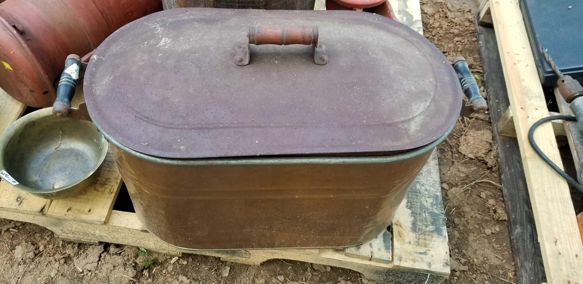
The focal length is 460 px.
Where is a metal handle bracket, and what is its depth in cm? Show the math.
Pixel: (281, 40)
Edges: (234, 48), (323, 45)
Apparent size = sqrt((323 - 234)**2 + (48 - 45)**2) = 89 px
Physical size ~ 13.4 cm
Distance = focal length * physical size / apparent size = 460 * 13.4 / 89 = 69.3 cm
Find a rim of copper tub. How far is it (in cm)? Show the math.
Pixel: (281, 160)
Edges: (109, 142), (450, 131)
Apparent size = sqrt((450 - 109)**2 + (142 - 131)**2) = 341 px
Physical size ~ 50.1 cm
Distance = focal length * physical size / apparent size = 460 * 50.1 / 341 = 67.6 cm
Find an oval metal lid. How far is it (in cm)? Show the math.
Pixel: (273, 90)
Edges: (87, 84), (460, 90)
Apparent size = sqrt((460 - 87)**2 + (90 - 84)**2) = 373 px
Physical size ~ 57.1 cm
Distance = focal length * physical size / apparent size = 460 * 57.1 / 373 = 70.4 cm
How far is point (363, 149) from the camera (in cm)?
66.1
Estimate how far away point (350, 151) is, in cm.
65.8
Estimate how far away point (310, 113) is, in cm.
68.3
